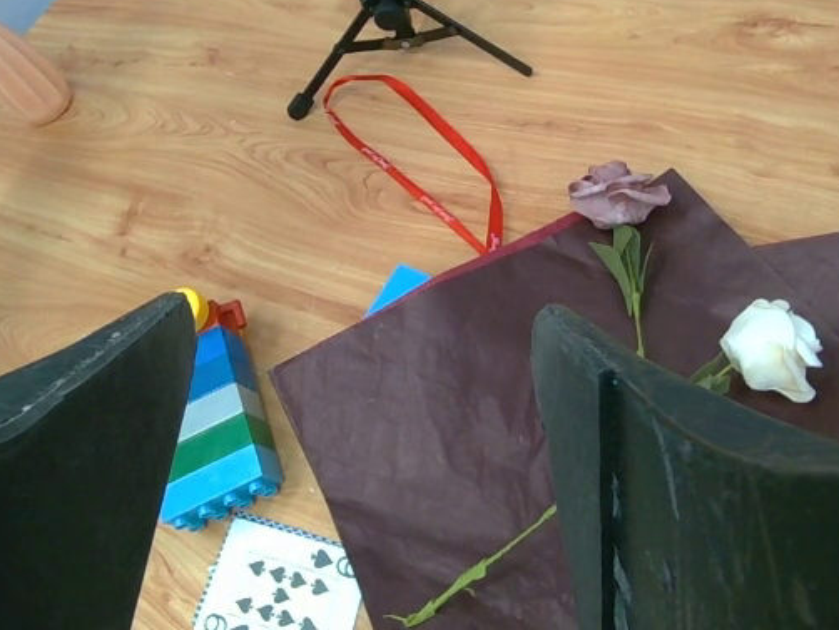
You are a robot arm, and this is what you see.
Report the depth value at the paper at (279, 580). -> 386 mm
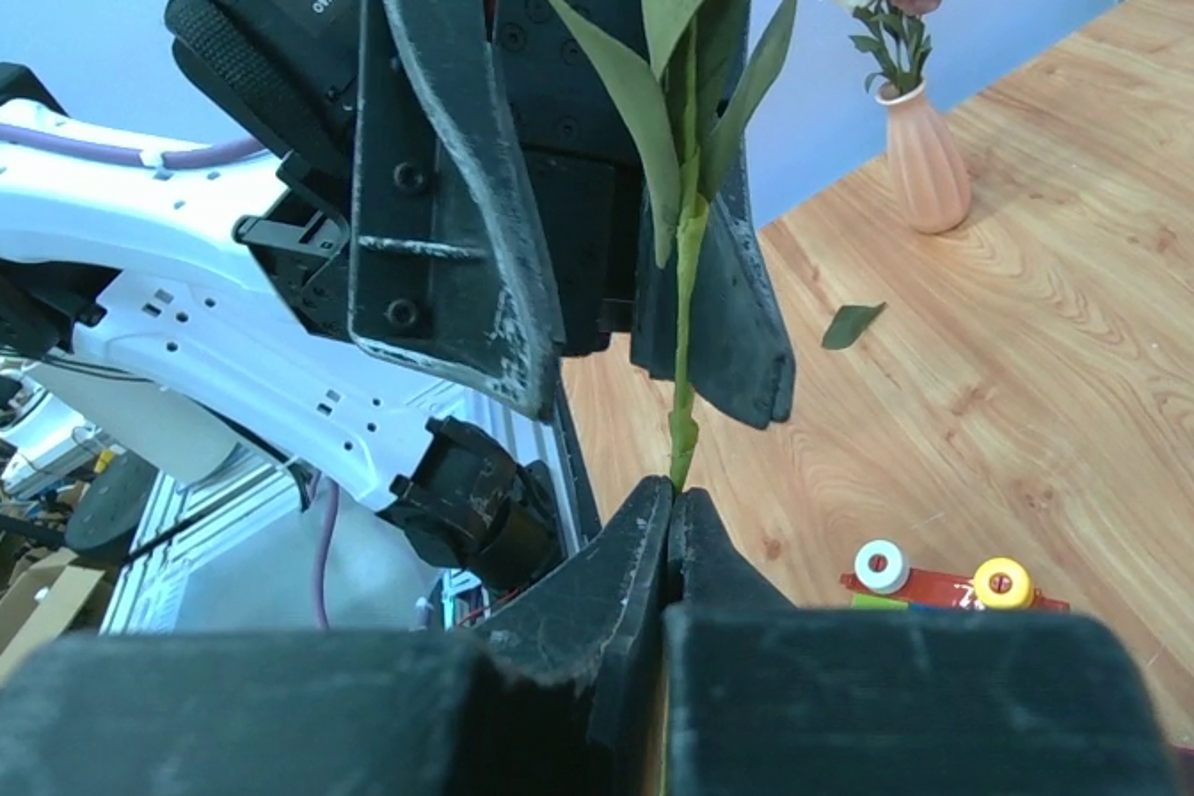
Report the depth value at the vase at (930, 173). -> 597 mm
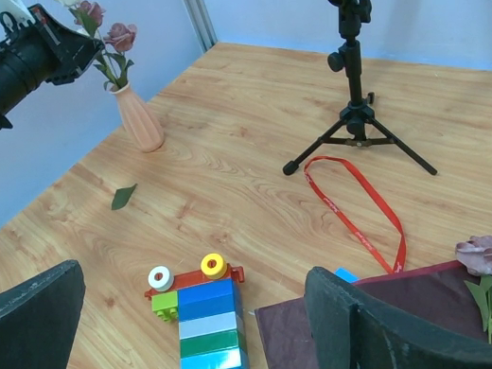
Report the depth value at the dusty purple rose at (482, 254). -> 372 mm
